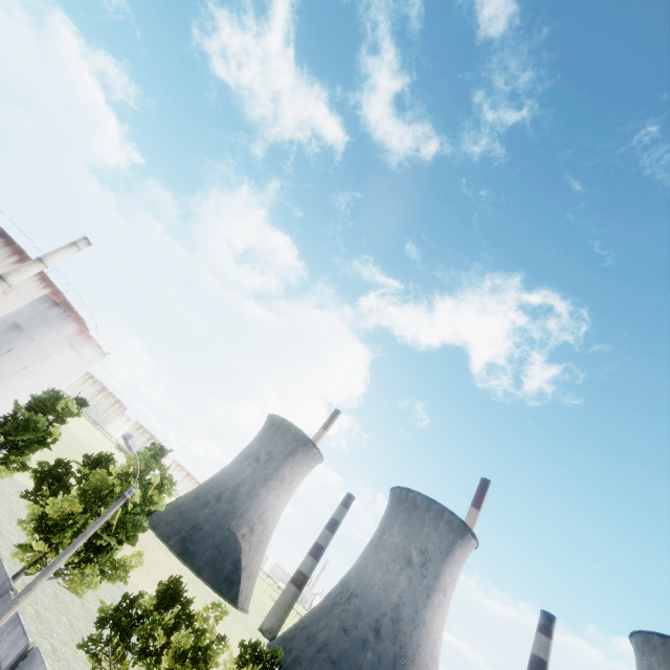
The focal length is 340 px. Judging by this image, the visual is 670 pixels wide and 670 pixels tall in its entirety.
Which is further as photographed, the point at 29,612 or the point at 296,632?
the point at 296,632

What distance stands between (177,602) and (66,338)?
49.3 meters

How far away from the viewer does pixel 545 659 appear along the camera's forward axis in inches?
2638

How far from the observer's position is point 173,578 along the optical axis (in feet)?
53.0

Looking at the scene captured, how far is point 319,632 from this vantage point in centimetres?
6669

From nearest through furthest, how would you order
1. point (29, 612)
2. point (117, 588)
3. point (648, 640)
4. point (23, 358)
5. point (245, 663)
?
point (245, 663) → point (29, 612) → point (117, 588) → point (23, 358) → point (648, 640)

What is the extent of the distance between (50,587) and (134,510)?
16.6m

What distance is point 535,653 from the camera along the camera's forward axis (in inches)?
2675

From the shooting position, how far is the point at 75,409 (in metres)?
25.7

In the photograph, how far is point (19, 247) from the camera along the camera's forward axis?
71.7m

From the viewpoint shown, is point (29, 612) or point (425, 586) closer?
point (29, 612)

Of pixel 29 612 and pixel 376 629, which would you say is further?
pixel 376 629

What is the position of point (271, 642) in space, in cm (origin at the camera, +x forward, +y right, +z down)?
(7325, -1385, 6718)

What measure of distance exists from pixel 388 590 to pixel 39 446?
7317 cm

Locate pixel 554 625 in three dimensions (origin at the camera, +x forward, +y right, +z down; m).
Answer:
(70.69, 46.28, 61.30)

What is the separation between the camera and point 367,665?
61.1 m

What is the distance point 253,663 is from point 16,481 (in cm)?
4204

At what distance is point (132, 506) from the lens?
1794 cm

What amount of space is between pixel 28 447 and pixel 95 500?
1155 cm

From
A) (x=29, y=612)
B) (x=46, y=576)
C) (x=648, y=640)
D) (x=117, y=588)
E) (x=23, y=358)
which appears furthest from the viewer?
(x=648, y=640)

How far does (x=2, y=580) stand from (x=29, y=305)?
5060 cm

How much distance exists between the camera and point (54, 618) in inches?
887

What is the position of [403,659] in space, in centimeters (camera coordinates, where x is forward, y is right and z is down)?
(6322, 1294, 6114)
